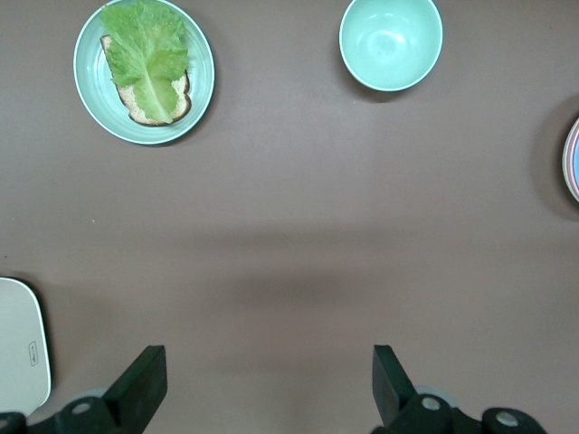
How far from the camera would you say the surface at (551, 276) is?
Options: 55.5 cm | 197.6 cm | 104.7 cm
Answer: 55.5 cm
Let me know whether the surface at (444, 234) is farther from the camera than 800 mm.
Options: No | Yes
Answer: No
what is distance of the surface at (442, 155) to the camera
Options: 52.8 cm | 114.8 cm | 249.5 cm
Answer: 52.8 cm
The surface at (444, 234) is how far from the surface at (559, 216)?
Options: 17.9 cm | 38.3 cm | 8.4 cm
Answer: 17.9 cm
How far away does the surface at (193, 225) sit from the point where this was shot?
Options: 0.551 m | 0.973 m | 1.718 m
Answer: 0.551 m
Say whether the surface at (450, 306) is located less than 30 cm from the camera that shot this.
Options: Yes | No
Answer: No
